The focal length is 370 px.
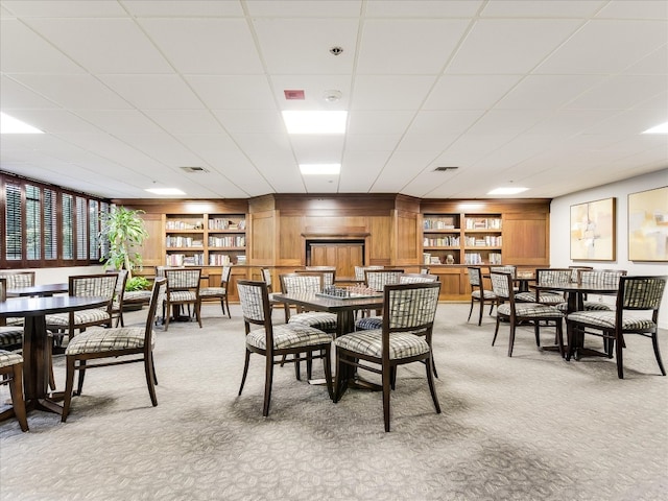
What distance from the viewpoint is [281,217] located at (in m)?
8.81

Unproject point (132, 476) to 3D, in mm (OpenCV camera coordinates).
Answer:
(-1064, 1190, 1966)

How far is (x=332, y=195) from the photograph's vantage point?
8.76 meters

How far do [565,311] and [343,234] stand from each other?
499 cm

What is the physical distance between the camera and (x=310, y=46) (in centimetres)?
254

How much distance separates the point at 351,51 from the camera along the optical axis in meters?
2.61

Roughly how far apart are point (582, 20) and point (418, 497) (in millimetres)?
2847

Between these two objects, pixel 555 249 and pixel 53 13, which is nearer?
pixel 53 13

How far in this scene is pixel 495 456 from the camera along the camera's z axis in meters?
2.13

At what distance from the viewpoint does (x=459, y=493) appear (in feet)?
5.95

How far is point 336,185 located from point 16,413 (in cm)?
616

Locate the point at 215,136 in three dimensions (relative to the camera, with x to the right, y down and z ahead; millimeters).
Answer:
(-1421, -1371, 4477)

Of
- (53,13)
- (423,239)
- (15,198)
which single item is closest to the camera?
(53,13)

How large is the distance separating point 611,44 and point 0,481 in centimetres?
446

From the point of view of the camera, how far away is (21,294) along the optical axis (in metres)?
4.22

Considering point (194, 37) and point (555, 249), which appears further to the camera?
point (555, 249)

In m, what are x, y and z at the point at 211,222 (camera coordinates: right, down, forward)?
(-3.18, -0.72, 9.66)

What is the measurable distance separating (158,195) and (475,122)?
745 centimetres

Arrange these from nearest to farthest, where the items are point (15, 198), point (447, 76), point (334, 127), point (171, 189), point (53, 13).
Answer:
point (53, 13) → point (447, 76) → point (334, 127) → point (15, 198) → point (171, 189)

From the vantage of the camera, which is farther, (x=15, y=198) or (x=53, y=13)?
(x=15, y=198)

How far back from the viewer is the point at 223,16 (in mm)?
2217

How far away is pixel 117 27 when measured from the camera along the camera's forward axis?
230 centimetres

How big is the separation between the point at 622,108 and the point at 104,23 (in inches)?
173
